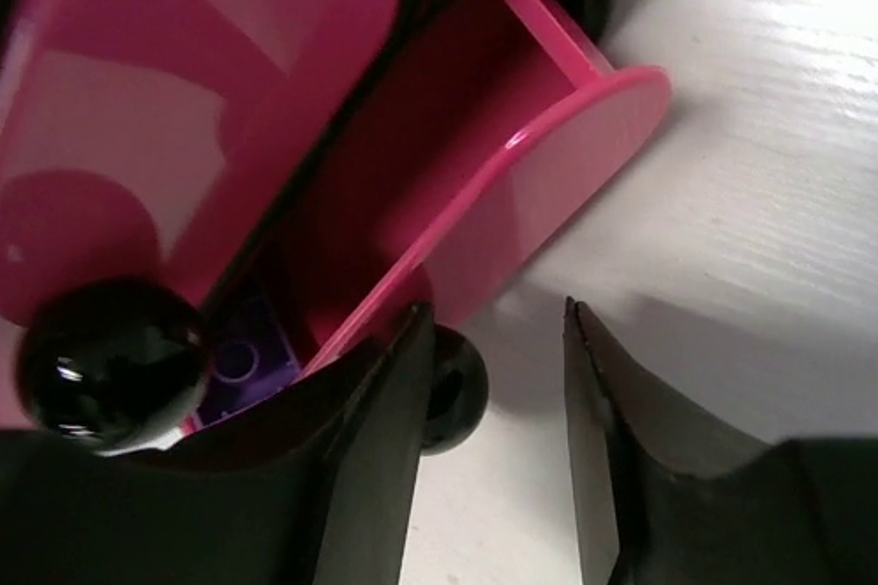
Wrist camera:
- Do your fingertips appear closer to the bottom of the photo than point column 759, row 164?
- yes
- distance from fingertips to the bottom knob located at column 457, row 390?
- 19 mm
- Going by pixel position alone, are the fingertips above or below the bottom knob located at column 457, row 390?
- above
